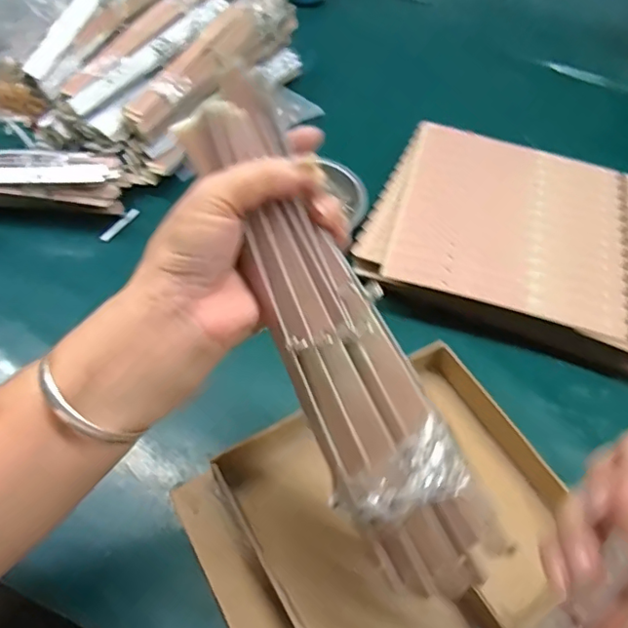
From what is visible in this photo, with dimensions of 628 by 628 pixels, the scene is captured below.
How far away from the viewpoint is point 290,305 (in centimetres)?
27.9

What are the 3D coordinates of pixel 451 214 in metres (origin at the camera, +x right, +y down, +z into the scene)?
(0.140, -0.102, 0.554)

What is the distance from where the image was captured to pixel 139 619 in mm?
393

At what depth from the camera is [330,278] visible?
0.282 metres

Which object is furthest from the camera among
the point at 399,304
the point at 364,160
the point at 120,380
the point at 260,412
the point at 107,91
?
the point at 364,160

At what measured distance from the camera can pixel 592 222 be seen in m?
0.562

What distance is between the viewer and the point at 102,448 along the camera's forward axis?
282mm

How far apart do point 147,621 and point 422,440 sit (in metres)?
0.261

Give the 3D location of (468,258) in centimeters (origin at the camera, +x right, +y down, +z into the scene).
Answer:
(14.6, -5.2, 51.6)

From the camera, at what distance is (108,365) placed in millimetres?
267

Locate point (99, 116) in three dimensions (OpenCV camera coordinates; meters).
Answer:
(-0.229, -0.211, 0.582)

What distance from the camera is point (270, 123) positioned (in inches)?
10.89

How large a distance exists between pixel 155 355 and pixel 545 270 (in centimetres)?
39.0

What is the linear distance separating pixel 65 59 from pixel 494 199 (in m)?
0.477

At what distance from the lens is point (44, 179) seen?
535 millimetres

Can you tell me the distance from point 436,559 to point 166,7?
66.3cm

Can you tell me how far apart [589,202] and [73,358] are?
1.758ft

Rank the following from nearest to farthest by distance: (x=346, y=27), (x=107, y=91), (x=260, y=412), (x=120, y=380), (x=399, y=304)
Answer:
(x=120, y=380) < (x=260, y=412) < (x=399, y=304) < (x=107, y=91) < (x=346, y=27)

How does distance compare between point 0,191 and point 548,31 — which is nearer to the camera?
point 0,191

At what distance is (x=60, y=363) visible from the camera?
10.70 inches

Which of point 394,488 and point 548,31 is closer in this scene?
point 394,488

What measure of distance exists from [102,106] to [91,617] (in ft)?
1.594

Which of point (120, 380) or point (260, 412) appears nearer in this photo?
point (120, 380)
